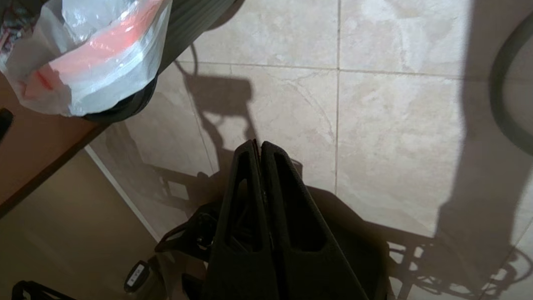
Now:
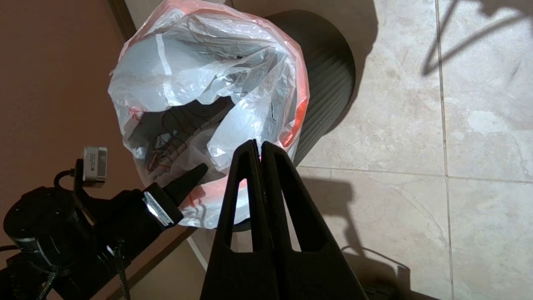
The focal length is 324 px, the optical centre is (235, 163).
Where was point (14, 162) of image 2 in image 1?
out of view
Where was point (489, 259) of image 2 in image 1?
[366, 149]
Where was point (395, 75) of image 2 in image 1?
out of view
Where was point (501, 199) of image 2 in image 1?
[381, 92]
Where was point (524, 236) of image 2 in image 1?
[395, 126]
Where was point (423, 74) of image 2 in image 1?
out of view
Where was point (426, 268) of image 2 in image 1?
[316, 163]
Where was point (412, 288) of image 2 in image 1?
[304, 182]
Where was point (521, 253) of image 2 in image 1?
[391, 142]
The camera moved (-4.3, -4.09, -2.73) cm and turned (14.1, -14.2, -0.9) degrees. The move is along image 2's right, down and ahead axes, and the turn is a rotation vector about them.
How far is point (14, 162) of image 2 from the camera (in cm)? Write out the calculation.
Same point in image 1: out of view, so can't triangulate
Depth by eye ≈ 62.0 cm
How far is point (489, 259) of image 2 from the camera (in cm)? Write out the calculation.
Same point in image 1: (366, 149)
Lens distortion: small
Corrected for the turn = (366, 149) rotated by (-14.1, 14.2, 0.9) degrees = (477, 237)
Disparity in y = 237 − 259 = -22 px
Pixels from centre = 237 − 163 = 74 px
Depth = (focal length × move down − pixels from centre × move ahead) ÷ disparity = (324 × (-4.09) − 74 × (-2.73)) ÷ (-22) = (-1325.16 − (-202.02)) ÷ (-22) = -1123.14 ÷ (-22) = 51.1 cm
